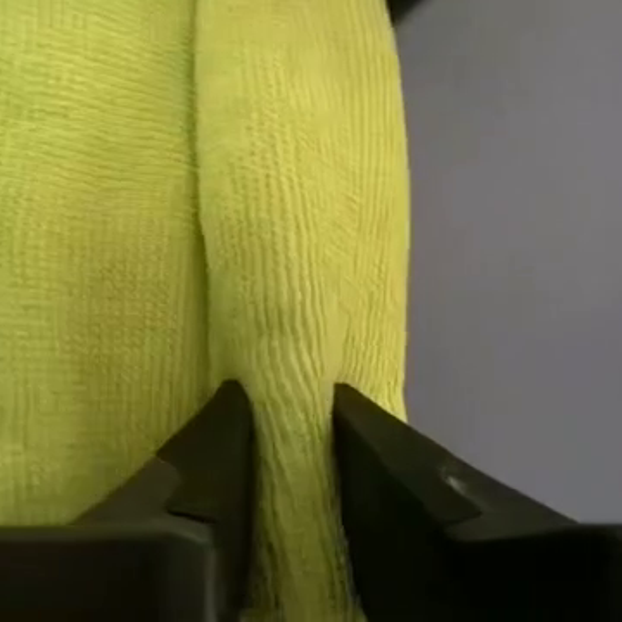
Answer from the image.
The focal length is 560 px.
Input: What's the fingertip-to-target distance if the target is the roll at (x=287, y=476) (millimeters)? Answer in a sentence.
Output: The roll is located 21 mm from the end effector's fingertips.
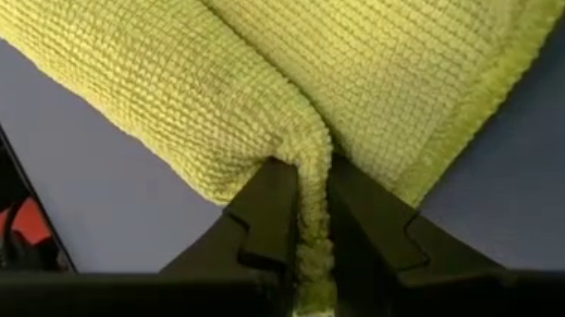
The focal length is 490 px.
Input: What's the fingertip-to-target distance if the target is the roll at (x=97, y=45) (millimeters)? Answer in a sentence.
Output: The roll at (x=97, y=45) is located 59 mm from the end effector's fingertips.
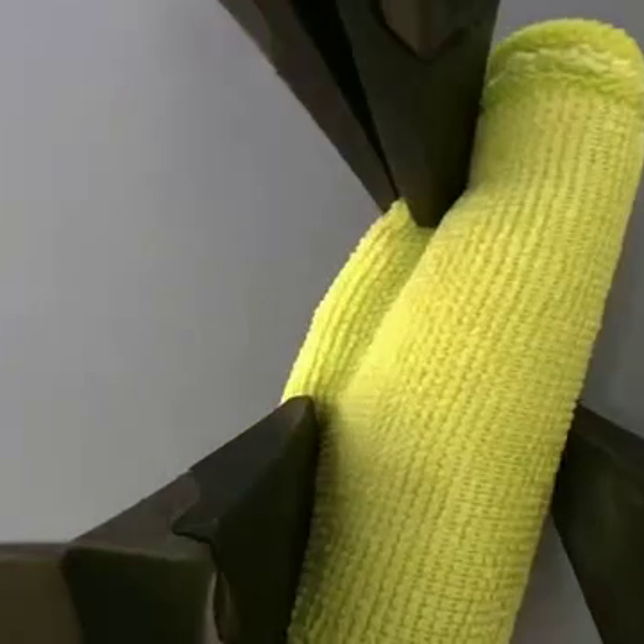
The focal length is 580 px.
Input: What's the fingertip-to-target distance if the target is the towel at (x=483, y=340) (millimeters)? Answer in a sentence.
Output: The towel is located 29 mm from the end effector's fingertips.
